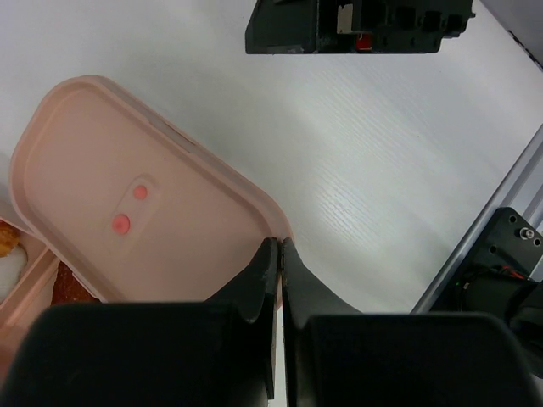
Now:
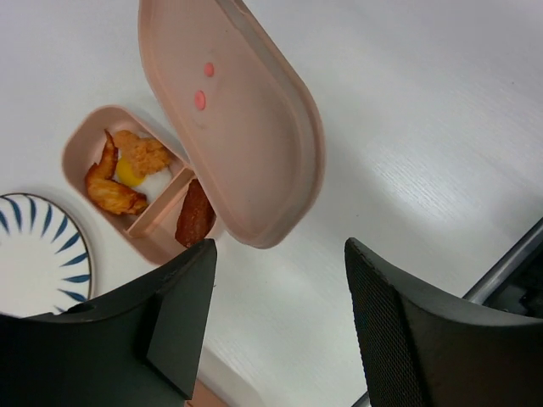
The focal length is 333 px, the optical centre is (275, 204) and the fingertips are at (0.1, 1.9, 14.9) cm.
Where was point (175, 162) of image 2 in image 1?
[28, 240]
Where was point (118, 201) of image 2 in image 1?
out of view
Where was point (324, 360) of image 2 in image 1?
out of view
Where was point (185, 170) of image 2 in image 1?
[50, 252]
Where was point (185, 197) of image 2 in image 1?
[54, 285]
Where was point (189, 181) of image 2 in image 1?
[54, 262]
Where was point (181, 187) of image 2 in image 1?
[44, 272]
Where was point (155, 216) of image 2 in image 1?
[10, 315]
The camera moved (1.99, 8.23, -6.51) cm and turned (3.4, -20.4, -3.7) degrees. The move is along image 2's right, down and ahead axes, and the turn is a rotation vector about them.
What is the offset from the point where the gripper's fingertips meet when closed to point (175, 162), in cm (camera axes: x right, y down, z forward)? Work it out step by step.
Match in image 1: (28, 240)
Lens distortion: small
Without the rotation = (28, 240) rotated by (-3.4, 20.4, 3.7) degrees = (176, 243)
Disparity in y = 243 - 162 = 81 px
Pixels from centre = 243 - 204 = 39 px
Depth = (focal length * move down - pixels from centre * move ahead) / disparity = (333 * 8.23 - 39 * (-6.51)) / 81 = (2740.59 - (-253.89)) / 81 = 2994.48 / 81 = 37.0 cm
Right of the camera = (x - centre x) * depth / focal length = (175 - 275) * 37.0 / 333 = -11.1 cm
Down from the camera = (y - centre y) * depth / focal length = (162 - 204) * 37.0 / 333 = -4.7 cm
From the fingertips = (right, down, depth) - fingertips = (-11.1, -4.7, 37.0) - (0.1, 1.9, 14.9) = (-11.2, -6.6, 22.1) cm
Between the fingers? no
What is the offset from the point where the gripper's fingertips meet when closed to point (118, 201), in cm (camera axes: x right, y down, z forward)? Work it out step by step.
Match in image 1: out of view, so can't triangulate
Estimated depth ~ 34.7 cm
Right of the camera ~ -16.6 cm
Down from the camera ~ -0.3 cm
From the fingertips = (right, down, depth) - fingertips = (-16.6, -0.3, 34.7) - (0.1, 1.9, 14.9) = (-16.7, -2.2, 19.8) cm
Between the fingers? no
